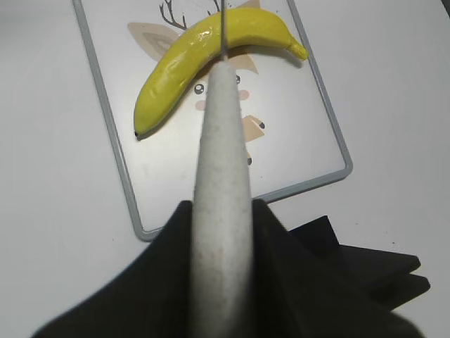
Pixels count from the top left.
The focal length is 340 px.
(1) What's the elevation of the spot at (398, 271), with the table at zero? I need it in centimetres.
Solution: It's 12.0 cm up.
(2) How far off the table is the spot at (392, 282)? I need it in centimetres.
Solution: It's 11.9 cm up.
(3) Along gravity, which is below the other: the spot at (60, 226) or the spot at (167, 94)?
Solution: The spot at (60, 226) is lower.
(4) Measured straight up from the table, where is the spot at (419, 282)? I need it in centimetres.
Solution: Its height is 11.8 cm.
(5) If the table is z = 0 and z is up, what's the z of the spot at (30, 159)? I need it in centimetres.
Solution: It's 0.0 cm up.
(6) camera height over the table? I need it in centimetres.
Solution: The camera is at 33.2 cm.
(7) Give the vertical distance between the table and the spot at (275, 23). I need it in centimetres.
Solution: Its height is 3.3 cm.
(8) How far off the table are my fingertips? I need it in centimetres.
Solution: I'd estimate 20.9 cm.
